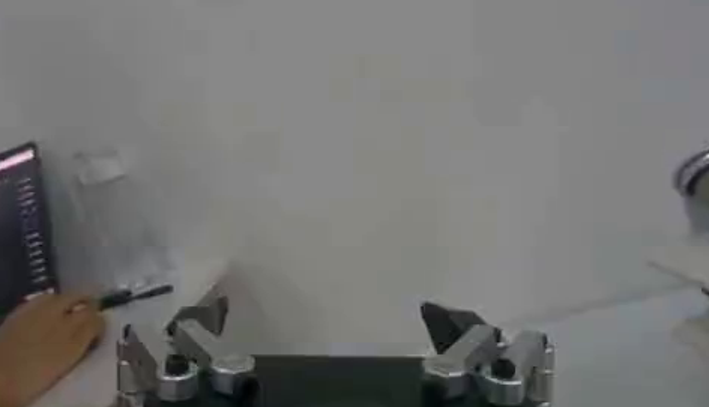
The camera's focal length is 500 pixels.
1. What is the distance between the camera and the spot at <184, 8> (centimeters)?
63
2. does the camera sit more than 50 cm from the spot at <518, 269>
Yes.
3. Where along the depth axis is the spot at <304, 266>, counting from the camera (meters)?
0.71
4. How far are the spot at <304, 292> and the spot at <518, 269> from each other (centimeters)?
30
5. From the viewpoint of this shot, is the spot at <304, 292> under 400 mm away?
No.
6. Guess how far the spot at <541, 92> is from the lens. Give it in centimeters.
63
